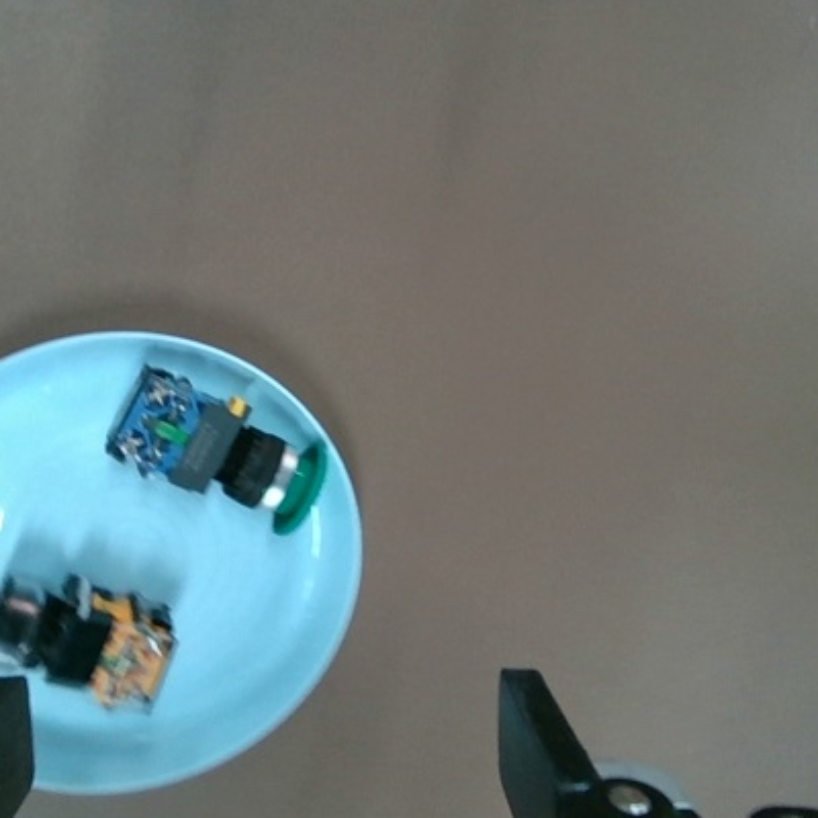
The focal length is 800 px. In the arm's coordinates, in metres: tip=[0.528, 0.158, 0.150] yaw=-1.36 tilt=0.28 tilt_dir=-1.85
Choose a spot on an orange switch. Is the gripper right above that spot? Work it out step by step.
Orange switch: pixel (82, 645)
Where the gripper would land: (203, 487)
Offset right in the image ≈ -0.048 m
Offset up in the image ≈ -0.056 m
Image right, in the arm's axes = (cos(yaw), sin(yaw)) = (cos(-1.36), sin(-1.36)) = (0.209, -0.978)
Image up, in the arm's axes = (-sin(yaw), cos(yaw)) = (0.978, 0.209)
Move = offset right × image right + offset up × image up = -0.048 × (0.209, -0.978) + (-0.056) × (0.978, 0.209) = (-0.065, 0.035) m
Goal = tip + move = (0.528, 0.158) + (-0.065, 0.035) = (0.463, 0.193) m
Distance to move = √((-0.065)² + 0.035²) = 0.074 m
Lined up (within 0.02 m)? 0.074 ≥ 0.02, so no
